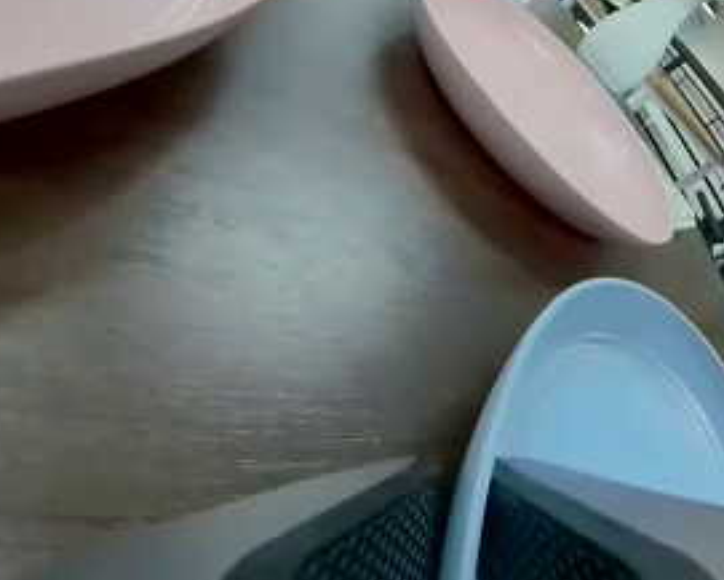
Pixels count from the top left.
Query: The point at (570, 201) further away than the point at (337, 519)?
Result: yes
Query: The point at (554, 418) is it farther from camera than the point at (631, 370)?
Result: no
Query: Judging from the image, how far is the point at (316, 89) from the point at (719, 332)? Report lengths in inches.
Result: approximately 15.3 in
Query: I'd like to know how much farther the point at (719, 332) is than the point at (158, 338) from where the camera is. Report lengths in inches.
Result: approximately 7.2 in
